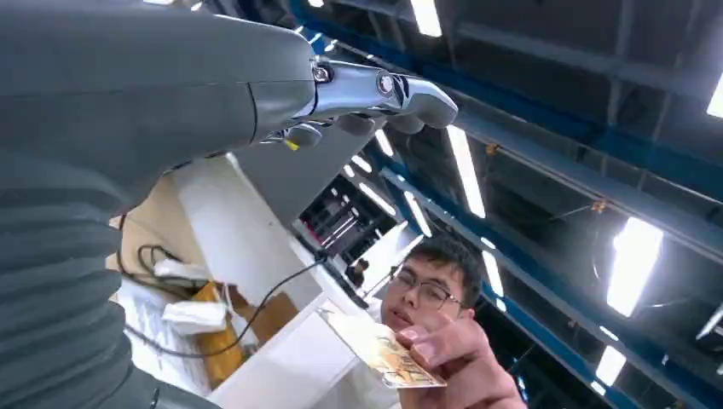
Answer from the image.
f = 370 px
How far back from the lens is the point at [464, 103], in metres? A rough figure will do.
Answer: 3.1 metres
